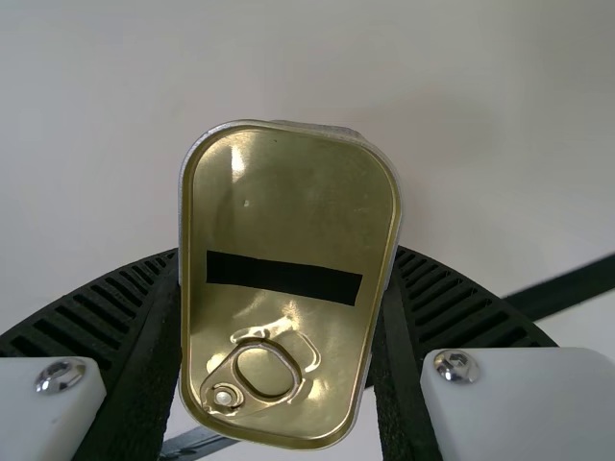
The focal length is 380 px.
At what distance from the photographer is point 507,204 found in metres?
0.188

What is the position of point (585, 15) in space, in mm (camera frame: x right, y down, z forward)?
(129, -100, 175)

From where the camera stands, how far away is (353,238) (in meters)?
0.093

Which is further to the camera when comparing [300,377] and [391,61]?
[391,61]

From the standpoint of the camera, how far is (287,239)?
93mm

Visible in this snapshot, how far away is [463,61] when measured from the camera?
0.591 ft

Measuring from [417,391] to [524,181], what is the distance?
15.8 cm

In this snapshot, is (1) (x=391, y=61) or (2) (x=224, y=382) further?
(1) (x=391, y=61)

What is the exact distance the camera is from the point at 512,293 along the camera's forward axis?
7.66 inches

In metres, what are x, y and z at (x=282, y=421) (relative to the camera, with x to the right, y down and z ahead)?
(-0.007, 0.054, 0.105)

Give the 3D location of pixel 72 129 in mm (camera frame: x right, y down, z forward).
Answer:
(-123, -53, 195)

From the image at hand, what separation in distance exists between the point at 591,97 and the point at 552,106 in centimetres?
1.8

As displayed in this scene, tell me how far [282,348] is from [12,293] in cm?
19.2

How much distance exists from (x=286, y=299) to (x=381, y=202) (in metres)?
0.034

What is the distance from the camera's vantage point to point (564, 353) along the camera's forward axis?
2.52 inches

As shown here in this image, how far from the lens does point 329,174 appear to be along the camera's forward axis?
0.292ft

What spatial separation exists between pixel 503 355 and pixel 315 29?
6.68 inches

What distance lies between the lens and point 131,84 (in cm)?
19.0

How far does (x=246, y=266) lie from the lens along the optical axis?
3.77 inches

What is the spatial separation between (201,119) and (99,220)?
0.077 m

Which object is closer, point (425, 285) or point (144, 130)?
point (425, 285)
